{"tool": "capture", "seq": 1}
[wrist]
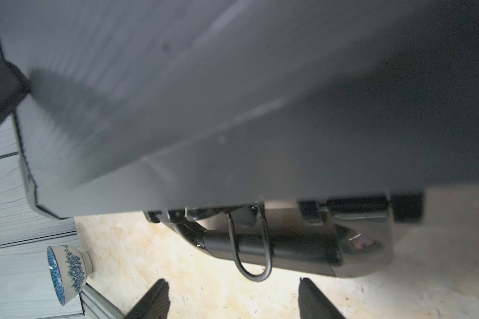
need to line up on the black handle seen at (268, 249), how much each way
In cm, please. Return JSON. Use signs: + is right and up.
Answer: {"right_cm": 1.7, "up_cm": 0.5}
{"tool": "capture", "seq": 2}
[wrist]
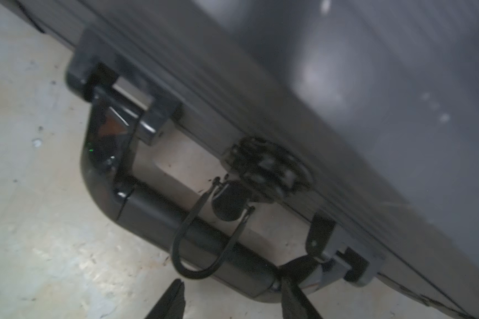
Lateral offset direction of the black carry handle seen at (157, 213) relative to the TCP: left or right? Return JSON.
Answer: {"value": "left"}
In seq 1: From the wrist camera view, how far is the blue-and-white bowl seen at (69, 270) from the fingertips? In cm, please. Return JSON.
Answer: {"value_cm": 43.5}
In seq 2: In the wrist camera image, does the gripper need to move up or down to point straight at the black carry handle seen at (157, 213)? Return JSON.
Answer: {"value": "up"}
